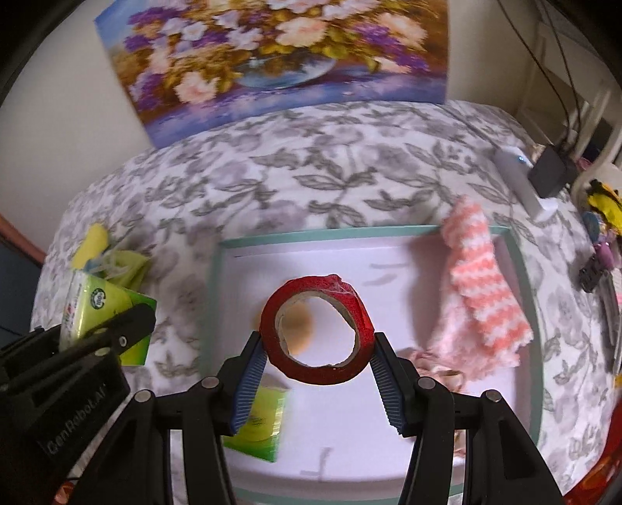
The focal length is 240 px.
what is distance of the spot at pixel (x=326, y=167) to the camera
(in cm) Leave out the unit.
27.1

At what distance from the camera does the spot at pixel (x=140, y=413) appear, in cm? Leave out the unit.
5.2

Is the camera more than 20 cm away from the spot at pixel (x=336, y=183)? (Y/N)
Y

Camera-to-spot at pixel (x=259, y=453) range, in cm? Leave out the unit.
14.2

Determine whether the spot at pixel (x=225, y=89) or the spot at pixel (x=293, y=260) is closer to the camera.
spot at pixel (x=293, y=260)

